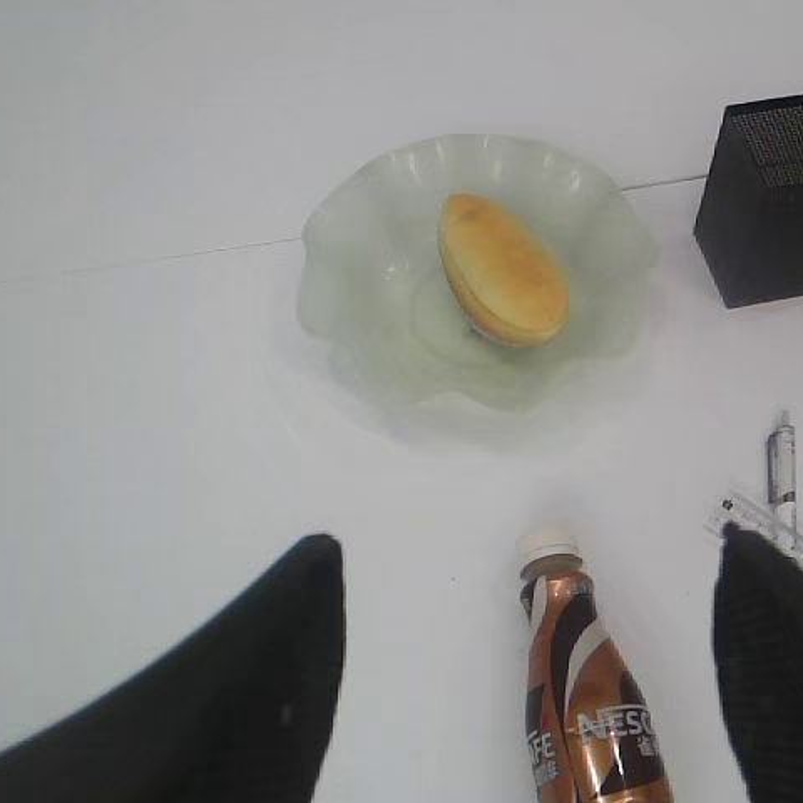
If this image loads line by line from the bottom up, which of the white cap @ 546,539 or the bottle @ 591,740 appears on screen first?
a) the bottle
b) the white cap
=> a)
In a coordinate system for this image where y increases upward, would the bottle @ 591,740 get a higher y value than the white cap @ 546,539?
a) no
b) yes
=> a)
